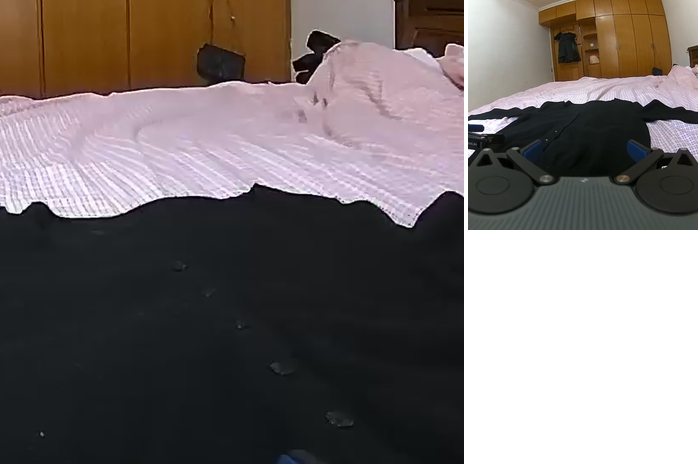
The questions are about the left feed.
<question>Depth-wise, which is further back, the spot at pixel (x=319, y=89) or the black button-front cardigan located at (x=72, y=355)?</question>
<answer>Looks like the spot at pixel (x=319, y=89).</answer>
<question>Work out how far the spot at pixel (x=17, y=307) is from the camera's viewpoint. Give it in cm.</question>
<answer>Roughly 33.4 cm from the viewpoint.</answer>
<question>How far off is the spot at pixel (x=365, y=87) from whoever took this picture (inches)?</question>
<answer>57.3 in from the camera.</answer>
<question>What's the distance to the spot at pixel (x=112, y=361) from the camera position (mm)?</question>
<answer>Depth: 281 mm.</answer>
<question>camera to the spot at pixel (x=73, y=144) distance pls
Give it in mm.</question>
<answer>About 778 mm.</answer>
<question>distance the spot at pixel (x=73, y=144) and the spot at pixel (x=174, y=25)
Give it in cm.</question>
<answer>I'd say 231.9 cm.</answer>
